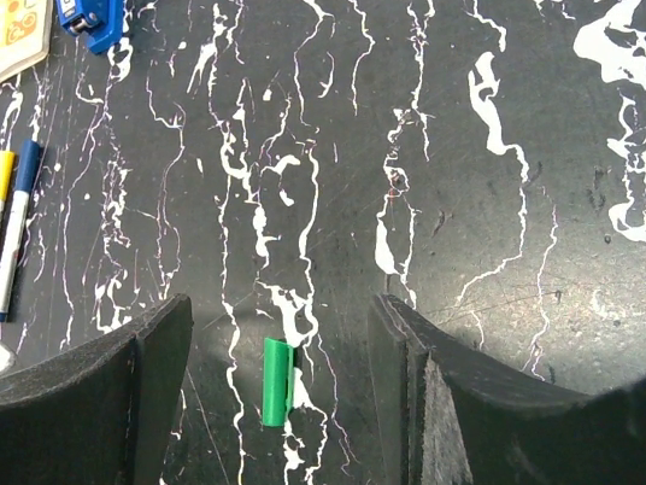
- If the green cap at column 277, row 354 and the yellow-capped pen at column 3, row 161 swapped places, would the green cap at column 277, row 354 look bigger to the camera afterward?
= no
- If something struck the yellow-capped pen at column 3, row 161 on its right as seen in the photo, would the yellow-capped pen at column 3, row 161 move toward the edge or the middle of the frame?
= the edge
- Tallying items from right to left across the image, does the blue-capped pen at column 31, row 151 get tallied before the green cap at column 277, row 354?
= no
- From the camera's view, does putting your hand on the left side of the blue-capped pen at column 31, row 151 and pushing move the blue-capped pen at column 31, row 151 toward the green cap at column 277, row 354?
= yes
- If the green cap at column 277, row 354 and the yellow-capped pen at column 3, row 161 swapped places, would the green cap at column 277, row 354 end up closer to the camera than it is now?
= no
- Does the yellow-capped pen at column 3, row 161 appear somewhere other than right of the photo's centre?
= yes
